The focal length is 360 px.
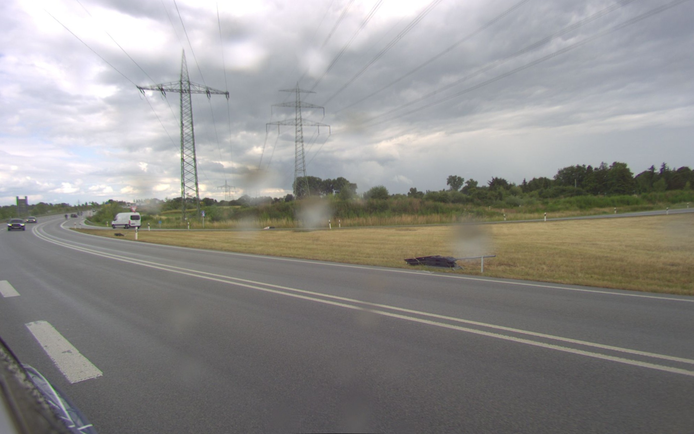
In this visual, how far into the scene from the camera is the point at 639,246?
51.6 feet

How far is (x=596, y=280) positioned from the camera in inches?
324

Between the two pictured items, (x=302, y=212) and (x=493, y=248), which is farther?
(x=302, y=212)

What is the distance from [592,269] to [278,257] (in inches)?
421

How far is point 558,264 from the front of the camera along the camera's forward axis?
11.1m

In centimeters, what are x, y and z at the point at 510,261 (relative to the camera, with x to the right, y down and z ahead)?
(563, 148, 1199)

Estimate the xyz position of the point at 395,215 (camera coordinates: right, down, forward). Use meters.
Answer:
(8.66, 0.02, 57.52)

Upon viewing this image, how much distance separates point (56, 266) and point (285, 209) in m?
48.2

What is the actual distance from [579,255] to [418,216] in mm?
43637

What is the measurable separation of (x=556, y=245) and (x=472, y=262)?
23.7 ft

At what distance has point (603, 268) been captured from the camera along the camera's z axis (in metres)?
10.2

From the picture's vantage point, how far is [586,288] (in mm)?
7373

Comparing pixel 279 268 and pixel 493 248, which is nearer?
pixel 279 268

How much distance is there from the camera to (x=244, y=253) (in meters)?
16.9

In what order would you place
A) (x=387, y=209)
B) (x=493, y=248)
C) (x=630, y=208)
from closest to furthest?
(x=493, y=248), (x=387, y=209), (x=630, y=208)

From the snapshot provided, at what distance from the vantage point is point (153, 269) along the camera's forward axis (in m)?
11.7

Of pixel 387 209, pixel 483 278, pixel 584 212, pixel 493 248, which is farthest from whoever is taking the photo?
pixel 584 212

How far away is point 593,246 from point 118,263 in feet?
64.3

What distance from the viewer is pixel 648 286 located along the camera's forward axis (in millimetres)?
7355

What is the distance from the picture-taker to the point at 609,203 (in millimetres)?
72588

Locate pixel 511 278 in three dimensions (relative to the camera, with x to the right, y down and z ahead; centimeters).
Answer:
(412, 147, 875)

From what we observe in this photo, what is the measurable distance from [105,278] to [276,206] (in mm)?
53609
